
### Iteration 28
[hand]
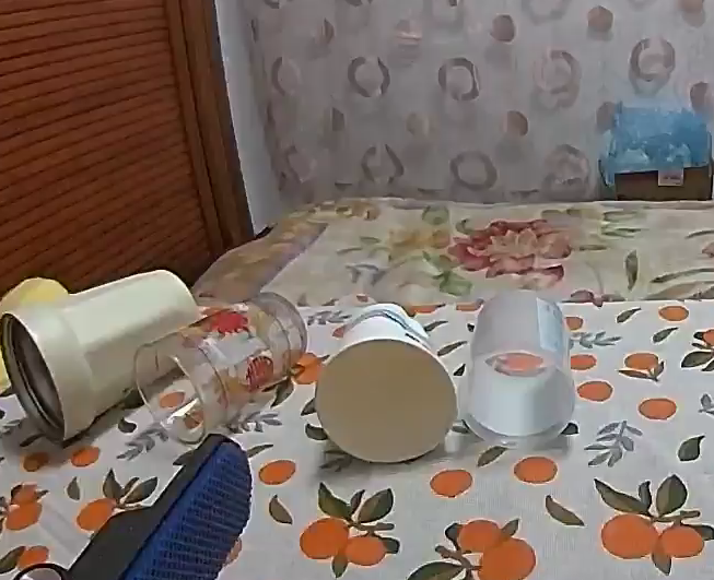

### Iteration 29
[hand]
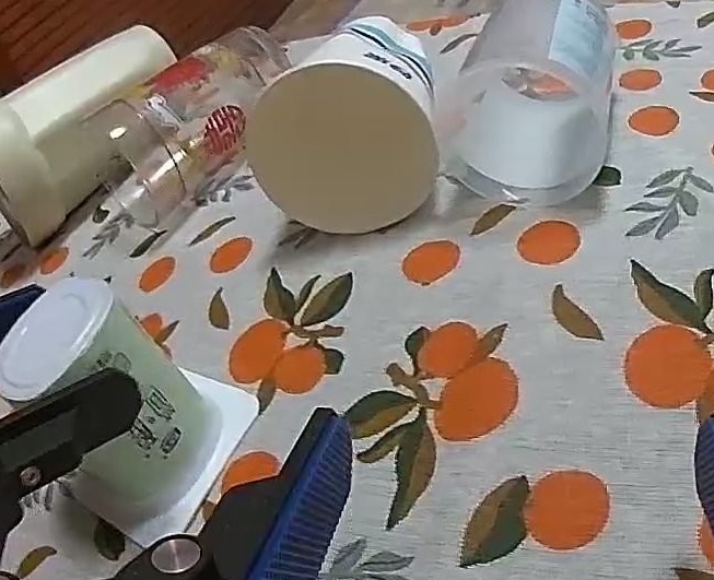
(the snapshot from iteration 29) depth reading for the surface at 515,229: 22.9 centimetres
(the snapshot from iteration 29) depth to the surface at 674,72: 26.0 centimetres
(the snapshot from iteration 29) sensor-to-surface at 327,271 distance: 25.4 centimetres
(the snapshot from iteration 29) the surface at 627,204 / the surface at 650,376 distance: 7.4 centimetres
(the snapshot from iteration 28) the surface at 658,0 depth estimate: 183.8 centimetres
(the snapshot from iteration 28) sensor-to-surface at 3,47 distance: 98.6 centimetres
